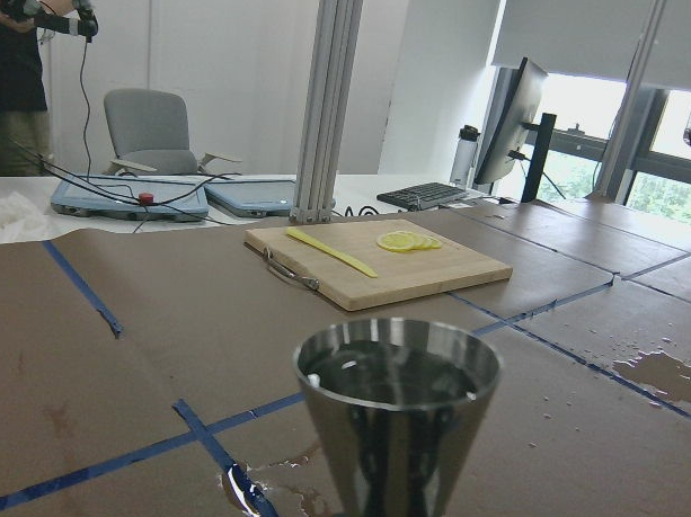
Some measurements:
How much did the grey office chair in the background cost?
I can't tell the chair's price from a photo.
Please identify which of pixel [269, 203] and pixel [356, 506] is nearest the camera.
Pixel [356, 506] is closer to the camera.
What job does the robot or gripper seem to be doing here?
Probably preparing a lemon drink.
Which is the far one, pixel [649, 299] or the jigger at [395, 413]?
Pixel [649, 299] is further away.
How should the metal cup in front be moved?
Keep it upright and move slowly.
